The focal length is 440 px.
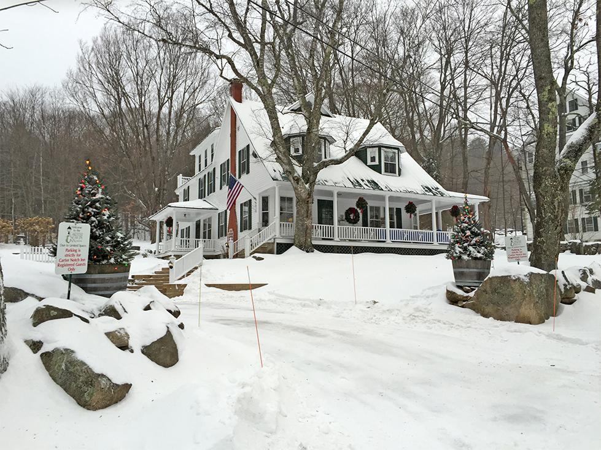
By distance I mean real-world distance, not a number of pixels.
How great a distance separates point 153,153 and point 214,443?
1374 inches

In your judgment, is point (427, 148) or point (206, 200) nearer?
point (206, 200)

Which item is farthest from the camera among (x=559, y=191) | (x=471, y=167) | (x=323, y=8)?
(x=471, y=167)

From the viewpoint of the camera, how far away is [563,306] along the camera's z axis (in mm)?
9492

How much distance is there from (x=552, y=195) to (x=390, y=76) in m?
11.2

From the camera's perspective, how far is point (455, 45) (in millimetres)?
27156

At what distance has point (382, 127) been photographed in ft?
84.9

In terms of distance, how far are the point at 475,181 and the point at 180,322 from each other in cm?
5416

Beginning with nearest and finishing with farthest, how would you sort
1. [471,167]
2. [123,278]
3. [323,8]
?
[123,278] → [323,8] → [471,167]

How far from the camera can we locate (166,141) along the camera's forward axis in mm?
31891

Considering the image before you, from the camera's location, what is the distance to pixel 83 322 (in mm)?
4539

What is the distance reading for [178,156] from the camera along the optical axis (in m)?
38.7

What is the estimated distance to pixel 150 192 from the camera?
34.5 meters

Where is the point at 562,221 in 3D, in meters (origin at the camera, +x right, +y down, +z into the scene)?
(6.29, -0.08, 10.52)

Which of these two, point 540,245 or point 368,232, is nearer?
point 540,245

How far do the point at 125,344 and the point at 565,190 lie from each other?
10420 mm

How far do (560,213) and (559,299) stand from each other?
2.12 m

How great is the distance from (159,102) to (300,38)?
11.3 metres

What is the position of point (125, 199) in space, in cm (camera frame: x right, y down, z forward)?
(-1619, -236, 4047)

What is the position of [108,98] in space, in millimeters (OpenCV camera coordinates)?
(-13437, -8893, 30688)

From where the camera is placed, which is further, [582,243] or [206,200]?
[206,200]

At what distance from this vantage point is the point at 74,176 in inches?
1383

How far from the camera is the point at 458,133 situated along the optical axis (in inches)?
1227
